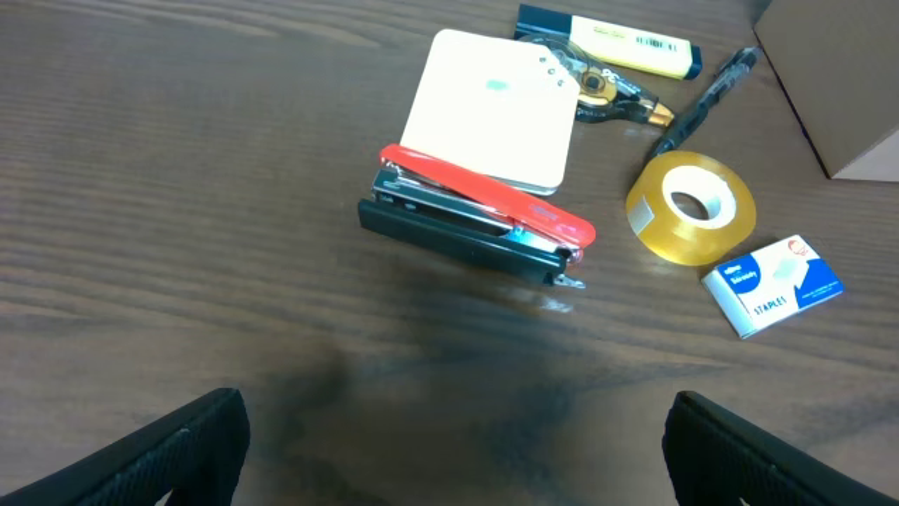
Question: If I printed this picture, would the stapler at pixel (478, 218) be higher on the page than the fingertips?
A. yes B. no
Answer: A

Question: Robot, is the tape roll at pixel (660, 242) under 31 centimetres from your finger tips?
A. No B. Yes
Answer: B

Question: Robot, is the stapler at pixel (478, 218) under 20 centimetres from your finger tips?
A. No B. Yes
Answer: B

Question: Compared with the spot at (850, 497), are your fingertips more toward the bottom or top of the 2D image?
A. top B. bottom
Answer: A

